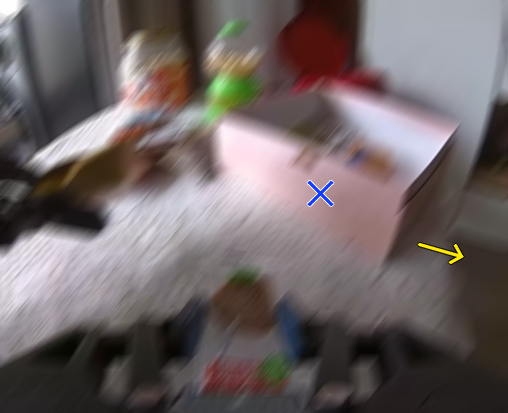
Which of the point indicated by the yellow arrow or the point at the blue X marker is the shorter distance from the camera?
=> the point at the blue X marker
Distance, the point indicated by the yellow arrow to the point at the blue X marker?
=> 103.0 cm
